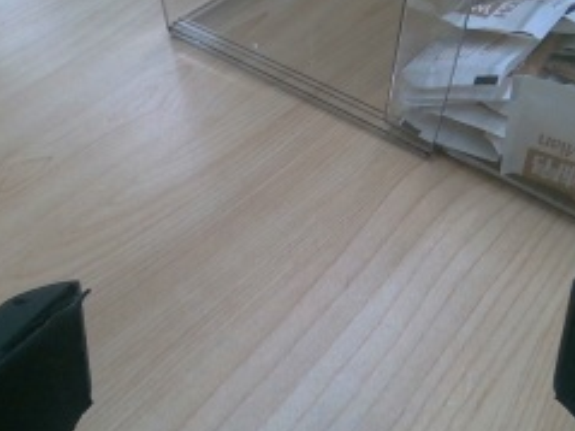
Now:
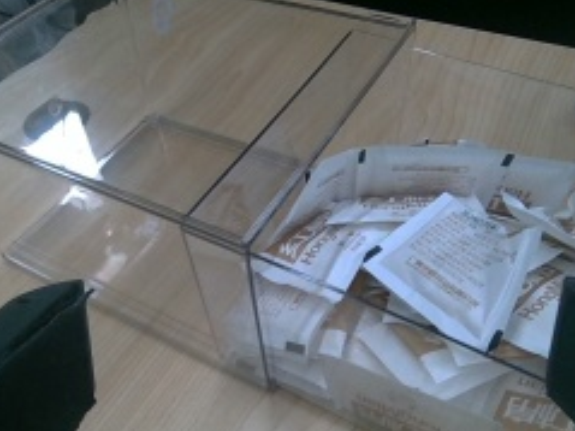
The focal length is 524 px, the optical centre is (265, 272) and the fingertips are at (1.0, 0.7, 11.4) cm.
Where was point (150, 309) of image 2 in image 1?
[315, 82]
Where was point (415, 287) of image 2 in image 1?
out of view
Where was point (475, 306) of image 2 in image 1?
out of view
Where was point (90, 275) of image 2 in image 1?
[260, 48]
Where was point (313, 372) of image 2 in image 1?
[494, 120]
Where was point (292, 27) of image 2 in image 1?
out of view
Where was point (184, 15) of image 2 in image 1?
out of view
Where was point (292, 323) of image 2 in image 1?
[484, 62]
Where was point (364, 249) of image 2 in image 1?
[566, 4]
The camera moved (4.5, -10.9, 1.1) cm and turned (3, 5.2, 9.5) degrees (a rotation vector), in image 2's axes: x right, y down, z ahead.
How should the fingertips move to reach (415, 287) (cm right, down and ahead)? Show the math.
In image 1: out of view, so can't triangulate
Depth ≈ 20.3 cm
Right of the camera = (x - centre x) · depth / focal length = (415 - 265) · 20.3 / 524 = 5.8 cm
Down from the camera = (y - centre y) · depth / focal length = (287 - 272) · 20.3 / 524 = 0.6 cm
From the fingertips = (right, down, depth) - fingertips = (5.8, 0.6, 20.3) - (1.0, 0.7, 11.4) = (4.8, -0.1, 8.9) cm
Between the fingers? no
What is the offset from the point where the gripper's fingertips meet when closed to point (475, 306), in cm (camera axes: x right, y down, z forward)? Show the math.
In image 1: out of view, so can't triangulate
Depth ≈ 18.6 cm
Right of the camera = (x - centre x) · depth / focal length = (475 - 265) · 18.6 / 524 = 7.5 cm
Down from the camera = (y - centre y) · depth / focal length = (306 - 272) · 18.6 / 524 = 1.2 cm
From the fingertips = (right, down, depth) - fingertips = (7.5, 1.2, 18.6) - (1.0, 0.7, 11.4) = (6.5, 0.5, 7.2) cm
Between the fingers? no
